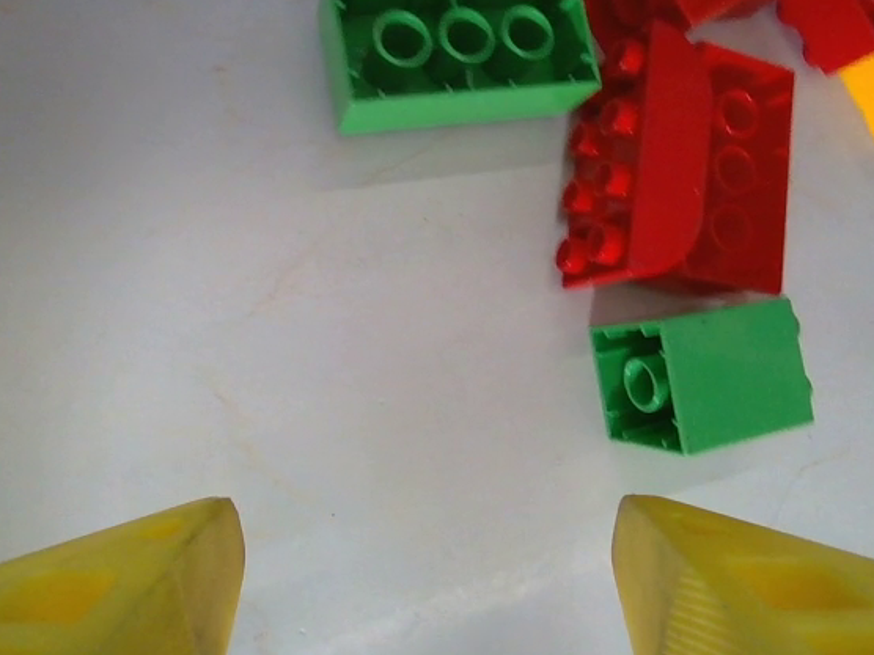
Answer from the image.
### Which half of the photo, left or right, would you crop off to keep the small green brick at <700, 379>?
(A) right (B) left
B

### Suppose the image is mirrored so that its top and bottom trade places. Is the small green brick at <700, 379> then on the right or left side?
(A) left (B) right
B

